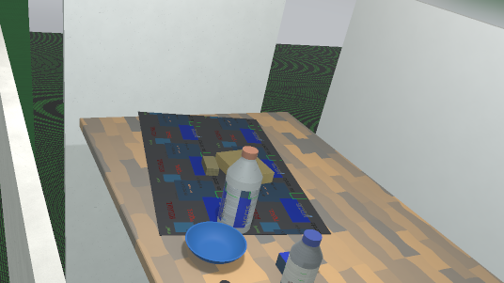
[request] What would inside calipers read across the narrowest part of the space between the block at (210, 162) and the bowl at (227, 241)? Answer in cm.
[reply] approximately 21.8 centimeters
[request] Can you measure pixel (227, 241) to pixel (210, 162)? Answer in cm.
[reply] approximately 27.9 centimeters
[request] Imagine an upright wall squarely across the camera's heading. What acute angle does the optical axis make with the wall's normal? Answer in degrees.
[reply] approximately 25 deg
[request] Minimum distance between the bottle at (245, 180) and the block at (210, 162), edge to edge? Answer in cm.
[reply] approximately 15.0 centimeters
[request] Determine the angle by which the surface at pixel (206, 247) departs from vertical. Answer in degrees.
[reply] approximately 90 deg
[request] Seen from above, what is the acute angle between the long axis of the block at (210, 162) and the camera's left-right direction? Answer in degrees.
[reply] approximately 74 deg
